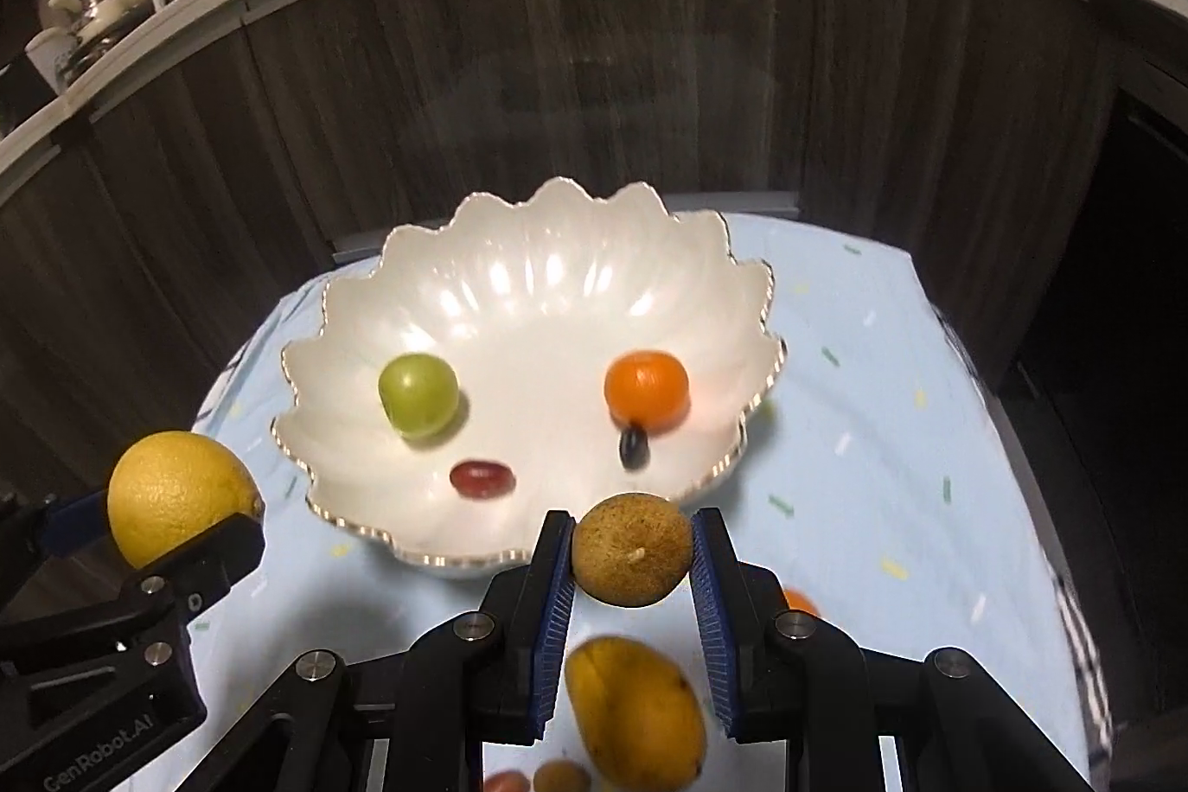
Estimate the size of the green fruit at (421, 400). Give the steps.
Actual size ~ 5.1 cm
Edge pixels: (408, 353), (433, 441)
Size in pixels = sqrt((433 - 408)**2 + (441 - 353)**2) = 91 px
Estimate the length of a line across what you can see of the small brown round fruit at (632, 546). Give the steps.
Actual size ~ 2.5 cm
Edge pixels: (632, 493), (632, 607)
Size in pixels = 607 - 493 = 114 px
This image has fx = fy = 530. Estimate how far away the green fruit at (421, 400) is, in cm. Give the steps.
Distance = focal length * actual size / size in pixels = 530 * 5.1 / 91 = 29.7 cm
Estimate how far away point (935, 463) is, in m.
0.26
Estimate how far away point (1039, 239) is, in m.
0.56
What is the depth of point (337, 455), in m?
0.26
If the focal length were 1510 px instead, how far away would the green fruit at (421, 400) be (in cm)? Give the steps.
Distance = focal length * actual size / size in pixels = 1510 * 5.1 / 91 = 84.6 cm
